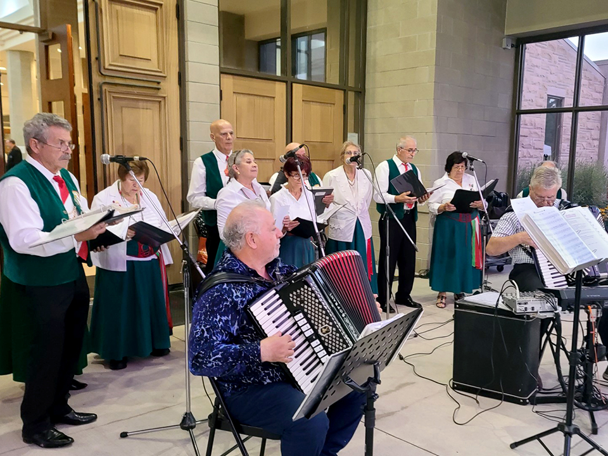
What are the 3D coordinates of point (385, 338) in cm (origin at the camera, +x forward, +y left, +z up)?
(189, -28, -38)

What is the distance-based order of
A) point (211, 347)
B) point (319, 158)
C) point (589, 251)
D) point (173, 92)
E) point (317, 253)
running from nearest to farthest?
point (211, 347), point (589, 251), point (317, 253), point (173, 92), point (319, 158)

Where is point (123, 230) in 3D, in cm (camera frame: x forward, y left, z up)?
(297, 98, -1)

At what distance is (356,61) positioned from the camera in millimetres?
6945

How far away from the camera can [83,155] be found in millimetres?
5344

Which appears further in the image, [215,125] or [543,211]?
[215,125]

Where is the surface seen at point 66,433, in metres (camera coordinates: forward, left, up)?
(2.73, 1.19, -1.03)

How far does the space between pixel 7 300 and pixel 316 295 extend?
1817 millimetres

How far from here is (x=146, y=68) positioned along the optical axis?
4.89 m

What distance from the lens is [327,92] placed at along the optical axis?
21.6 feet

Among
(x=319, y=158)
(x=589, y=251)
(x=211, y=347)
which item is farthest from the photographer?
(x=319, y=158)

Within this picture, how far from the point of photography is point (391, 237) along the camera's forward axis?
5.11 meters

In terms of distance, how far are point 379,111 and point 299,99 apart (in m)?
1.19

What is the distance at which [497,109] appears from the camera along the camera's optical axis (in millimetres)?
7269

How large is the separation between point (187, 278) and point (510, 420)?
1.86 meters

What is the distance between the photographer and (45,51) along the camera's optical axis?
4.85 meters

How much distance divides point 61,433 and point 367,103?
5487mm

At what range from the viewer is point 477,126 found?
23.1ft

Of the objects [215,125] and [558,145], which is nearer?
[215,125]

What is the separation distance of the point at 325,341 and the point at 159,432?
4.32 feet

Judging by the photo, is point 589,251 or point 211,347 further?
point 589,251

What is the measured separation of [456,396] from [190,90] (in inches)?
140

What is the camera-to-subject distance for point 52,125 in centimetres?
252
